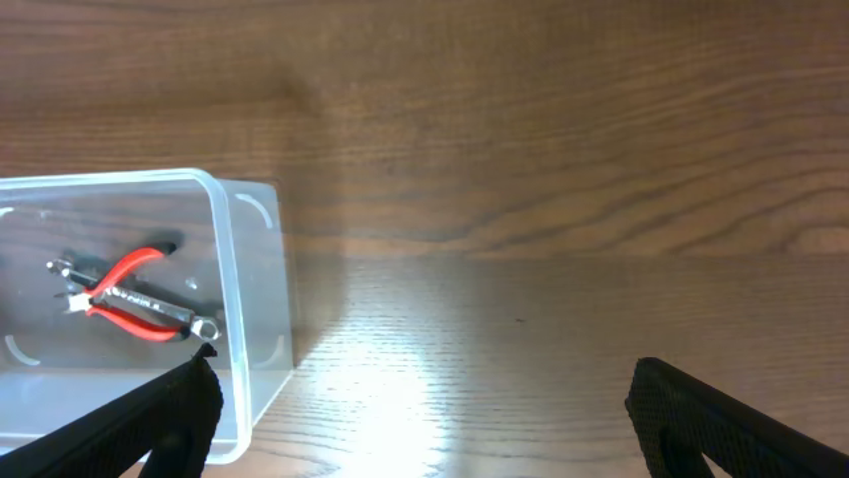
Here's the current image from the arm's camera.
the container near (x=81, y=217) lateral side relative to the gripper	Left
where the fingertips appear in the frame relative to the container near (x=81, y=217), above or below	Below
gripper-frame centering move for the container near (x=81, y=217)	Left by 11.6 inches, down by 2.6 inches
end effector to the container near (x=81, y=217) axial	10.5 inches
